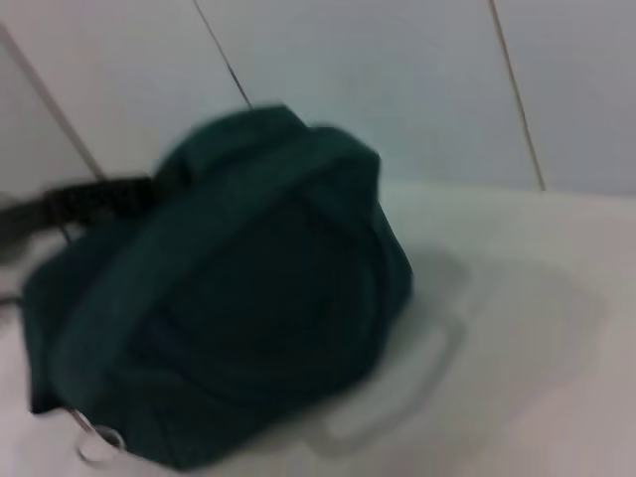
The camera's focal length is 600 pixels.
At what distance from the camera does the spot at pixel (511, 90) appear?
approx. 43.8 cm
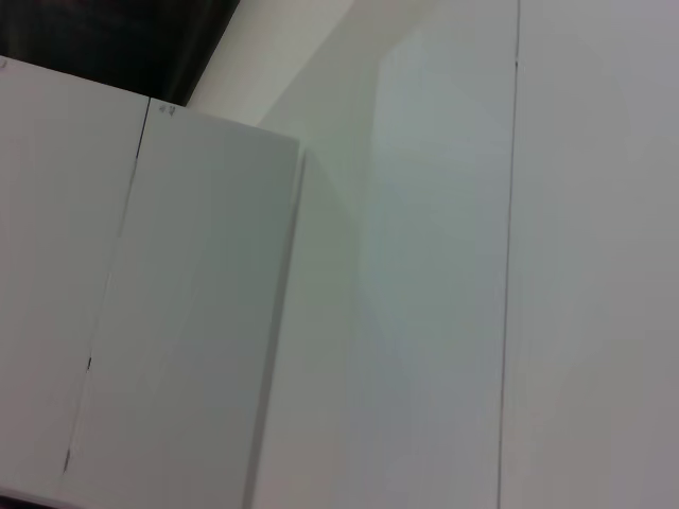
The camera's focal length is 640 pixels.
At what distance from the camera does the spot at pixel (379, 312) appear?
approx. 92.7 cm
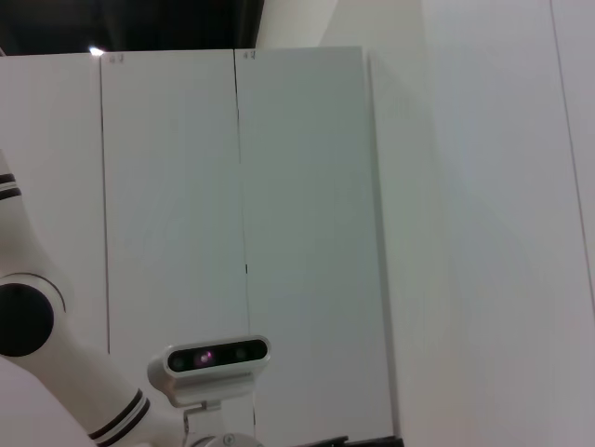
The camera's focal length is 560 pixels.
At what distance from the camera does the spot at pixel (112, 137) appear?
approx. 136.2 cm
